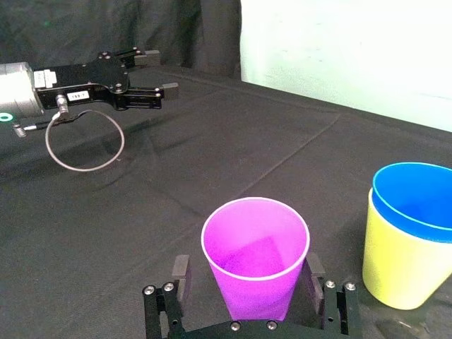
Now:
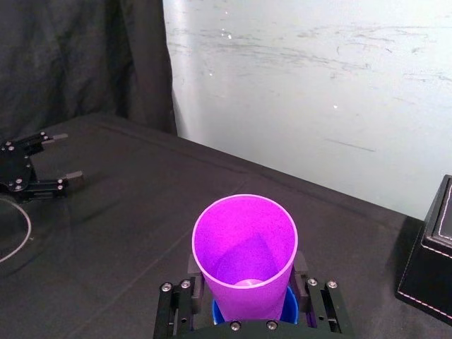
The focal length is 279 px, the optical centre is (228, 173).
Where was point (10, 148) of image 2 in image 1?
[107, 57]
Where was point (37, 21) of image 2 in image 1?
out of view
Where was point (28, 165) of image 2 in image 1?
[126, 73]
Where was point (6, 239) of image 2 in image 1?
[94, 160]
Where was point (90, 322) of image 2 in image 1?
[191, 232]
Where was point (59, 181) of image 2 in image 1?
[156, 89]
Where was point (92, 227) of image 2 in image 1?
[176, 153]
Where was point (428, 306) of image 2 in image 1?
out of view
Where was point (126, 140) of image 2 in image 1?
[198, 85]
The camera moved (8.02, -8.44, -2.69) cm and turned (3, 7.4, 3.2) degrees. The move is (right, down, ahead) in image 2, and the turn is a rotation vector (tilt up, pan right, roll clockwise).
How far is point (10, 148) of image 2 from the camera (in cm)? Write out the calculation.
In image 1: (107, 57)
Lens distortion: small
Corrected for the turn = (107, 57) rotated by (-3, -7.4, -3.2) degrees = (58, 75)
Shift in y = 75 - 148 = -73 px
Pixels from centre = 75 - 173 = -98 px
Depth = (focal length * move down - pixels from centre * move ahead) / shift = (279 * (-8.44) - (-98) * (-2.69)) / (-73) = (-2354.76 - 263.62) / (-73) = -2618.38 / (-73) = 35.9 cm
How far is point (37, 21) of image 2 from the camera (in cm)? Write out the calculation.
In image 1: out of view, so can't triangulate
Estimated depth: about 63.8 cm
